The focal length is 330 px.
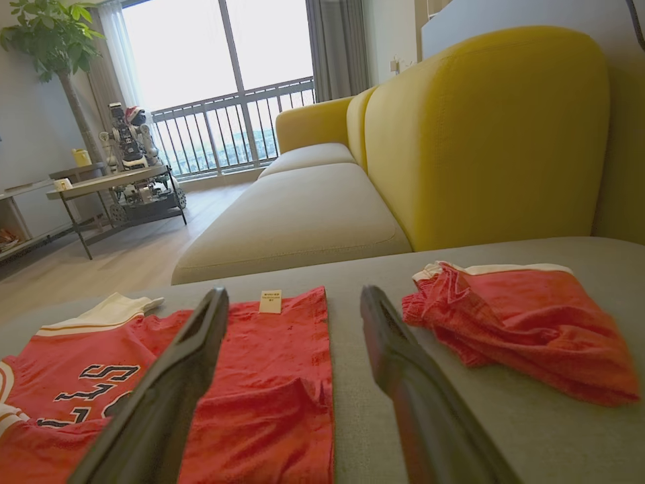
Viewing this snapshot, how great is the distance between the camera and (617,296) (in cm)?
36.8

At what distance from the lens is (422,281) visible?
0.365m

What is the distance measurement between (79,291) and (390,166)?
62.14 inches

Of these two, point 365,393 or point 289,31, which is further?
point 289,31

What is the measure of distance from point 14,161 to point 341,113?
2521mm

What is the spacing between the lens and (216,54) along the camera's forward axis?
323.3 cm

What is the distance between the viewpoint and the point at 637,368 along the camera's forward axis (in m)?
0.272

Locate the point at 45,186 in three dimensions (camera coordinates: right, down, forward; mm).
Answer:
(-2008, -404, 2187)

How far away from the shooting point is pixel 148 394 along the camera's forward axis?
6.6 centimetres

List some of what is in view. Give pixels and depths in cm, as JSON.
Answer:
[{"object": "wooden floor", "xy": [95, 269], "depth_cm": 177.3}, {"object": "yellow backrest", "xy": [484, 134], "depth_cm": 57.6}]

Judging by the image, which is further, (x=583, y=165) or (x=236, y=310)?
(x=583, y=165)

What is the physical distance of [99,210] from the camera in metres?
2.516

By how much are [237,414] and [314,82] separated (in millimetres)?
3423

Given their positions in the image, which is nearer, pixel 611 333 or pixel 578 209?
pixel 611 333

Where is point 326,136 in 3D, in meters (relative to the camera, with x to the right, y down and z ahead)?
(0.034, -0.811, 2.568)

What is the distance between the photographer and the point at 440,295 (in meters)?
0.306

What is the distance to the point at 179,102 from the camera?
3393 mm

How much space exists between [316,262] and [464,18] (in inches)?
37.46
